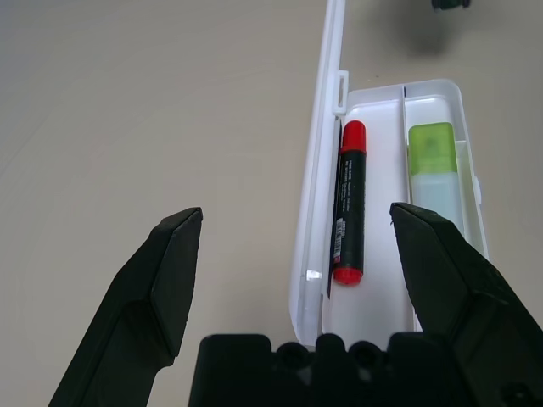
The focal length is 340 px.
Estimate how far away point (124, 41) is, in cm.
49.6
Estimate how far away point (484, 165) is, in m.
0.215
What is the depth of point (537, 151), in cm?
20.9
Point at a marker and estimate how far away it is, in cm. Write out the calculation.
Location: (348, 259)
Endpoints: (336, 202), (363, 203)
Apparent size = √((363 − 336)² + (203 − 202)²) = 27 px
Physical size ≈ 1.7 cm
Distance = focal length × physical size / apparent size = 340 × 1.7 / 27 = 21.4 cm
